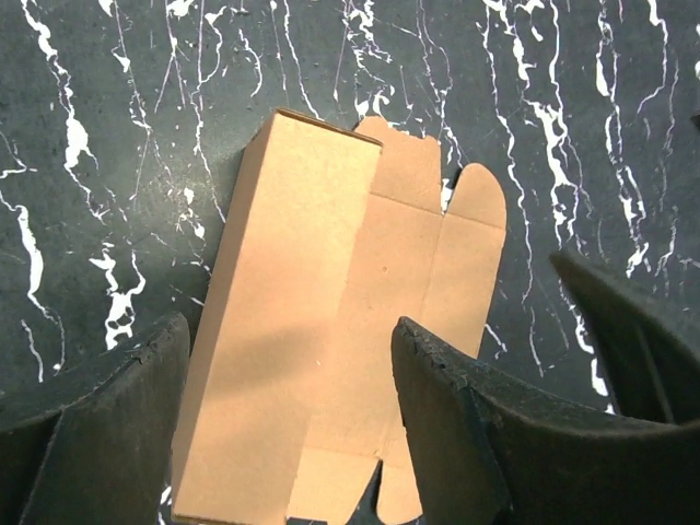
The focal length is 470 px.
If I'm looking through this camera, how far away is point [400, 490] in mm? No need to be exact. Format: JSON
Answer: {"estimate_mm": 330}
Is point [35, 424] nearer than 100 millimetres to the camera or not? Format: JSON
Answer: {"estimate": true}
How far is point [363, 23] located from point [196, 502] in mm? No need to be exact. Format: JSON
Answer: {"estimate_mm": 289}
Estimate depth: point [523, 113]. [mm] No need to be exact. Format: JSON
Answer: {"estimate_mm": 352}
